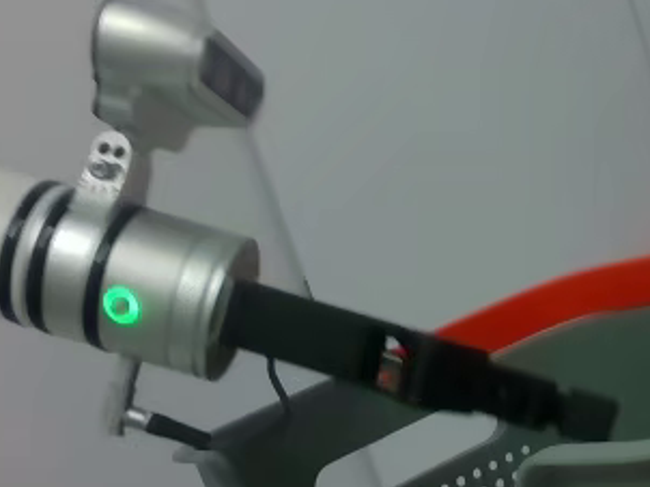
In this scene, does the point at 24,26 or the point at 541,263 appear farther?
the point at 24,26

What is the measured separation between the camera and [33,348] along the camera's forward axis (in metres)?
0.91

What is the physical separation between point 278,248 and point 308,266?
2.7 centimetres

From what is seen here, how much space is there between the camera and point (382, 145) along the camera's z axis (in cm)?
83.8

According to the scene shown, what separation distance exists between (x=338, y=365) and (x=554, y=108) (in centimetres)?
26.9

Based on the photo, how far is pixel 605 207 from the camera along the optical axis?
2.243 feet

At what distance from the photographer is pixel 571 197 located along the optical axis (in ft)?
2.31

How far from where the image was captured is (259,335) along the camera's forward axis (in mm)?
491

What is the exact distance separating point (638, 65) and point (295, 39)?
0.30 m

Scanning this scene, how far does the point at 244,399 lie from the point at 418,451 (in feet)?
0.44

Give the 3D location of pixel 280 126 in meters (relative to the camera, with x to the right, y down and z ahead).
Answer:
(-0.031, -0.083, 0.933)

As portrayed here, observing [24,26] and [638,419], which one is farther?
[24,26]

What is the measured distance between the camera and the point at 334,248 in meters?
0.93

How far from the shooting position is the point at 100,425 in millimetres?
917

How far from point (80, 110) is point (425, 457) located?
345 millimetres

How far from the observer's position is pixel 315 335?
0.49 m

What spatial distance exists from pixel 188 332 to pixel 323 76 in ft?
1.34

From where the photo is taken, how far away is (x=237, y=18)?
93.4 centimetres

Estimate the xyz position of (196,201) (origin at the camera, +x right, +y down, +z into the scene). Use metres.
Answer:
(-0.092, -0.030, 0.958)

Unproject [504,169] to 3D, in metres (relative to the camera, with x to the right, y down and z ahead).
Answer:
(0.103, -0.043, 0.745)
